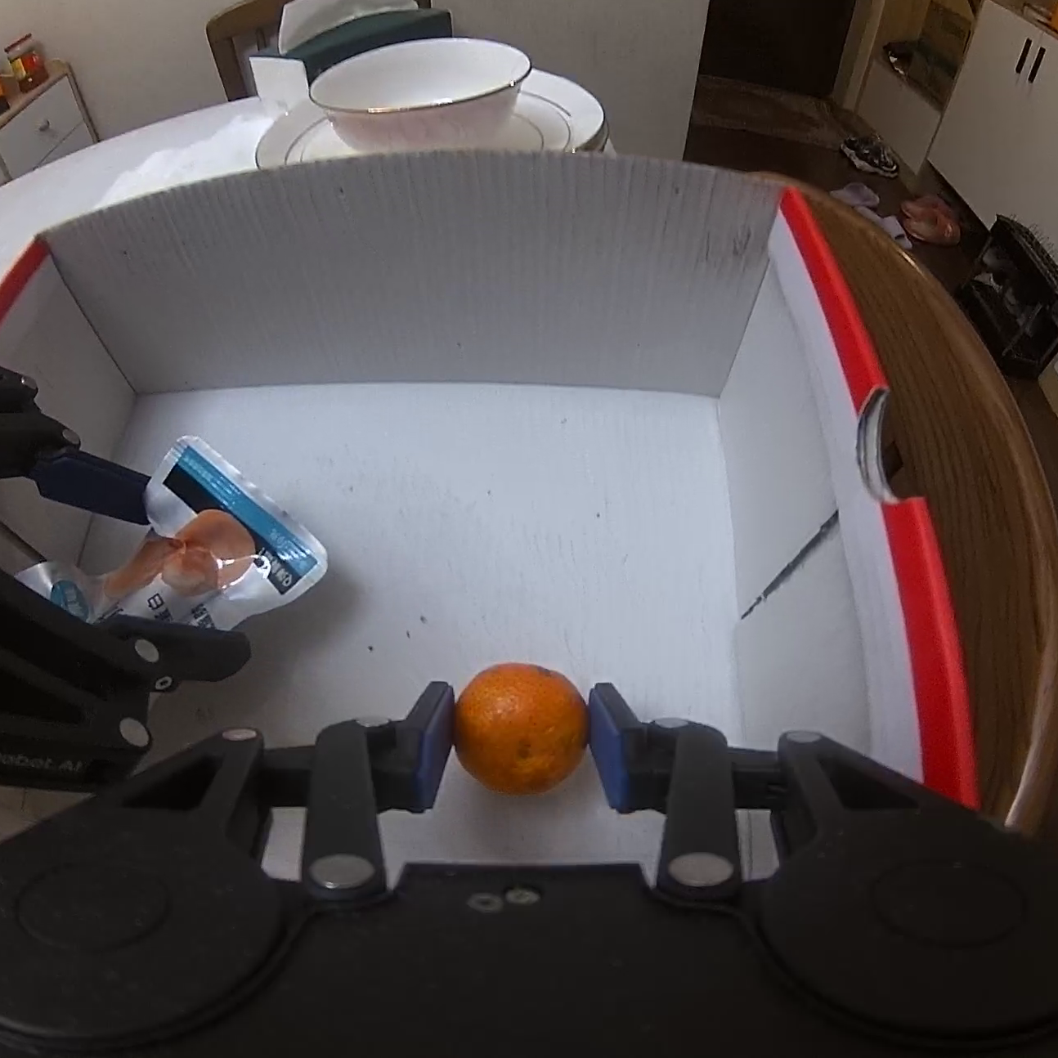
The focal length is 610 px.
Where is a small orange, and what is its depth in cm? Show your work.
Location: (521, 716)
Opposite edges: (520, 664), (520, 794)
Apparent size = 794 - 664 = 130 px
True size ≈ 3.1 cm
Distance = focal length · true size / apparent size = 610 · 3.1 / 130 = 14.5 cm
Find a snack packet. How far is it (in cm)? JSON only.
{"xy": [221, 553], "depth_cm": 18.0}
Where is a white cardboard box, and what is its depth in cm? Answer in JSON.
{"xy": [567, 410], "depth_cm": 24.3}
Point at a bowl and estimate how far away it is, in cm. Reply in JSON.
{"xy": [421, 92], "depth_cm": 27.1}
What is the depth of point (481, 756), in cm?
13.6
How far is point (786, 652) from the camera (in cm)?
15.9
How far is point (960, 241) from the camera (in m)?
1.562
